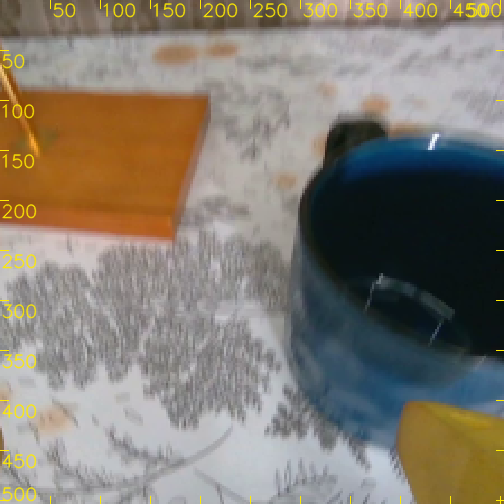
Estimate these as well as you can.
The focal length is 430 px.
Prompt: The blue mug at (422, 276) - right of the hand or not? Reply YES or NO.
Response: YES

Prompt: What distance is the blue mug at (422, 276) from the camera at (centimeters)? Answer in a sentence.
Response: The depth is 18.6 cm.

